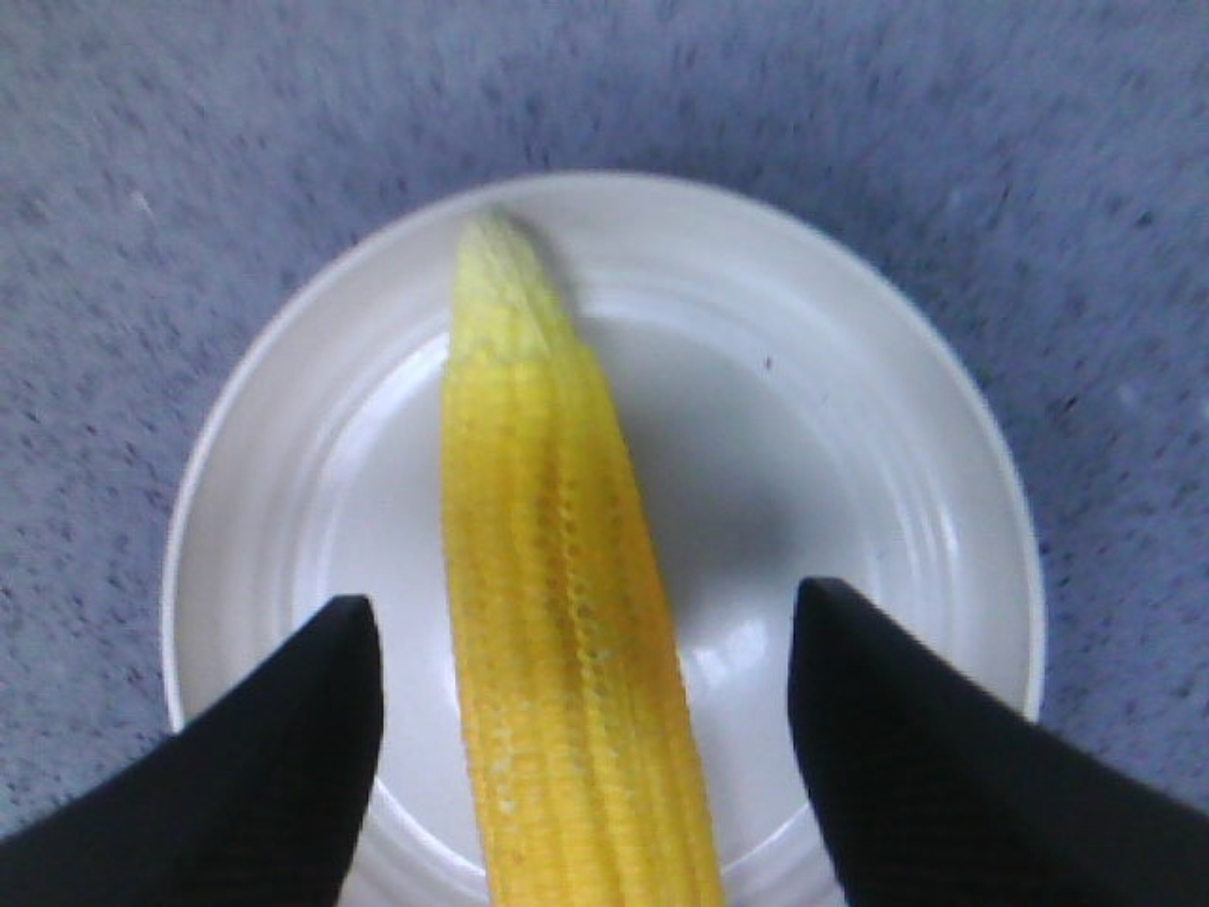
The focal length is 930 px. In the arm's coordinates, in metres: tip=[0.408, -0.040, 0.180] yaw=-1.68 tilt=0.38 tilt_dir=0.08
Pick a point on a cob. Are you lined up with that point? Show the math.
Cob: pixel (586, 766)
Going straight down, the gripper lands at: (602, 558)
Offset right in the picture ≈ -0.003 m
Offset up in the picture ≈ -0.040 m
Picture right, in the arm's axes = (cos(yaw), sin(yaw)) = (cos(-1.68), sin(-1.68)) = (-0.109, -0.994)
Picture up, in the arm's axes = (-sin(yaw), cos(yaw)) = (0.994, -0.109)
Move = offset right × picture right + offset up × picture up = -0.003 × (-0.109, -0.994) + (-0.040) × (0.994, -0.109) = (-0.039, 0.007) m
Target = tip + move = (0.408, -0.040) + (-0.039, 0.007) = (0.369, -0.033) m
Length of the move = √((-0.039)² + 0.007²) = 0.040 m
Lined up (within 0.02 m)? 0.040 ≥ 0.02, so no
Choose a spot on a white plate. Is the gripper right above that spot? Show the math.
White plate: pixel (813, 435)
Going straight down, the gripper lands at: (602, 558)
Offset right in the picture ≈ 0.050 m
Offset up in the picture ≈ 0.025 m
Picture right, in the arm's axes = (cos(yaw), sin(yaw)) = (cos(-1.68), sin(-1.68)) = (-0.109, -0.994)
Picture up, in the arm's axes = (-sin(yaw), cos(yaw)) = (0.994, -0.109)
Move = offset right × picture right + offset up × picture up = 0.050 × (-0.109, -0.994) + 0.025 × (0.994, -0.109) = (0.019, -0.052) m
Target = tip + move = (0.408, -0.040) + (0.019, -0.052) = (0.427, -0.092) m
Length of the move = √(0.019² + (-0.052)²) = 0.055 m
Lined up (within 0.02 m)? 0.055 ≥ 0.02, so no
